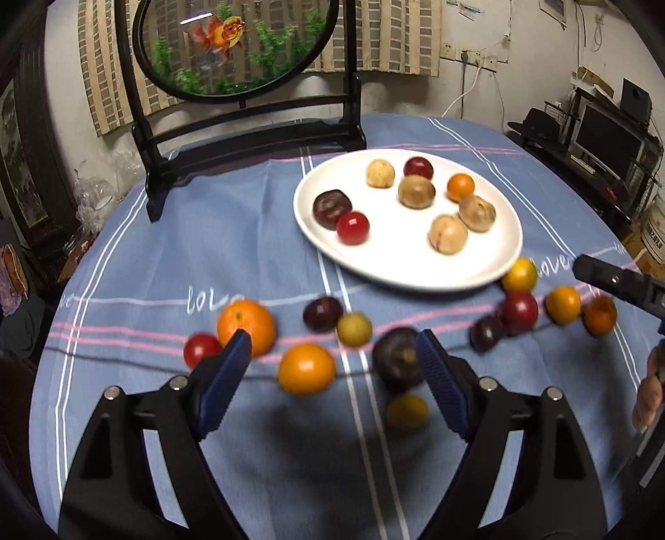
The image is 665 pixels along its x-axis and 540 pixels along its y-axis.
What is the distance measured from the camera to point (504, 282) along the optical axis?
20.1 centimetres

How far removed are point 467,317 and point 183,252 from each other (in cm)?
29.6

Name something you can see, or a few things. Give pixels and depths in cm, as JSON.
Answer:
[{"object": "white plate", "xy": [315, 236], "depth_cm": 21.5}]

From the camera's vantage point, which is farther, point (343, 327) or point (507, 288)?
point (507, 288)

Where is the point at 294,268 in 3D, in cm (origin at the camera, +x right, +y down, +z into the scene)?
(-3.4, 0.4, 23.4)

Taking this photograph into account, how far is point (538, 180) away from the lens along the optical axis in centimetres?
33.5

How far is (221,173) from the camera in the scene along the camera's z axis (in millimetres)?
384

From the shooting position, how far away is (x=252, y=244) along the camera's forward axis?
0.254 meters

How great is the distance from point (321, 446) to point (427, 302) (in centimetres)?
14.0

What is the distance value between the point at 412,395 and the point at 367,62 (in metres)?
1.028

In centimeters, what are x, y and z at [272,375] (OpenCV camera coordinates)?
(-4.4, 8.1, 16.9)

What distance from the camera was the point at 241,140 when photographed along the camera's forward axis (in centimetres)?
35.3

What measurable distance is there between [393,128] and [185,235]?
0.430m

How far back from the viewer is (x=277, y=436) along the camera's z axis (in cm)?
13.9

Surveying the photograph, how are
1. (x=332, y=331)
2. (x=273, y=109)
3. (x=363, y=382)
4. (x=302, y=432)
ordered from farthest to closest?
(x=273, y=109) > (x=332, y=331) > (x=363, y=382) > (x=302, y=432)

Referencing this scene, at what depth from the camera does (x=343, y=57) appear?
68.4 centimetres

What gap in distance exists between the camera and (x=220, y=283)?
22.4 centimetres

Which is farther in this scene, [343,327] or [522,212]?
[522,212]
